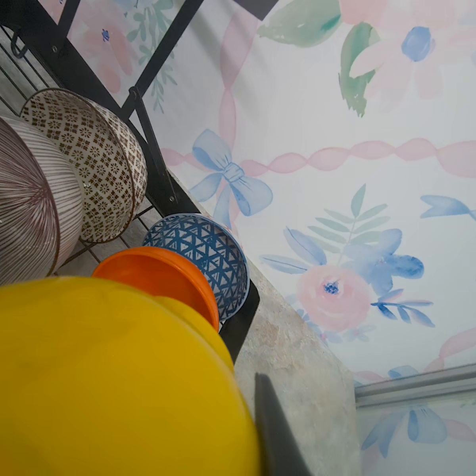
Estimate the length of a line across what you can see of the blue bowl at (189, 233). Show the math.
Real size ≈ 10.9 cm
Edges: (164, 217), (245, 297)
Size in pixels = √((245 − 164)² + (297 − 217)²) = 114 px
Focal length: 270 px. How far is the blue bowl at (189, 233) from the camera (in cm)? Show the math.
Distance = focal length × real size ÷ size in pixels = 270 × 10.9 ÷ 114 = 25.8 cm
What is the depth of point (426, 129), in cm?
31.7
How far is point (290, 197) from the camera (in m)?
0.41
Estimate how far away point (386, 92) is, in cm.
31.0
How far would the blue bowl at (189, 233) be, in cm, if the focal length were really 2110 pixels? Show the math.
Distance = focal length × real size ÷ size in pixels = 2110 × 10.9 ÷ 114 = 201.7 cm
